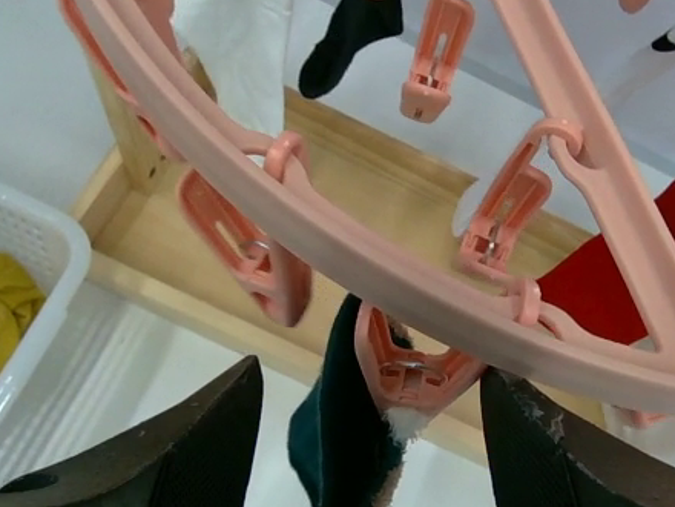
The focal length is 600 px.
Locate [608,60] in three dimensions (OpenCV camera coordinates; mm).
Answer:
(286, -204, 623)

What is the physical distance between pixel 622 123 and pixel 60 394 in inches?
25.11

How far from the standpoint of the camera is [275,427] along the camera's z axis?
1.658 feet

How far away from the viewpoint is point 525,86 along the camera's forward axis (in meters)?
0.685

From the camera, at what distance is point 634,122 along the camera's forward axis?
2.188ft

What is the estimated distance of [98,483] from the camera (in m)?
0.075

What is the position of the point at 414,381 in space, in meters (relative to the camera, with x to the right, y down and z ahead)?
(0.018, 0.030, 0.139)

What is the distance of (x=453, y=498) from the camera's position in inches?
19.68

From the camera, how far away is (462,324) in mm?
108

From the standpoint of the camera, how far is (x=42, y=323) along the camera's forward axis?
41.4cm

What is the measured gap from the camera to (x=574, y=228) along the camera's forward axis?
0.557 m

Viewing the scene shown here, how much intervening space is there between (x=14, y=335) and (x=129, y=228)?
0.138m

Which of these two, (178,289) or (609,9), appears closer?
(178,289)

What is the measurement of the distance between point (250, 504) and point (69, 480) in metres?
0.440

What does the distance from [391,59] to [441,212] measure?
193mm

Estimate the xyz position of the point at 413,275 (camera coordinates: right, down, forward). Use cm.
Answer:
(1.3, 0.4, 10.4)

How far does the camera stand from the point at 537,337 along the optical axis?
0.108 m

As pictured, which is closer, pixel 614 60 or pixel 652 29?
pixel 652 29

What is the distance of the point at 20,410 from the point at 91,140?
0.250 metres

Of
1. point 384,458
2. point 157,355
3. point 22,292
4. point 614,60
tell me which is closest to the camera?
point 384,458

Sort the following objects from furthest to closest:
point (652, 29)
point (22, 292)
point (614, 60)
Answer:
point (614, 60) > point (652, 29) > point (22, 292)

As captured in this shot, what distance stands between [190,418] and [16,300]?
42.8 centimetres

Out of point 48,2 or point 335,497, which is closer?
point 335,497
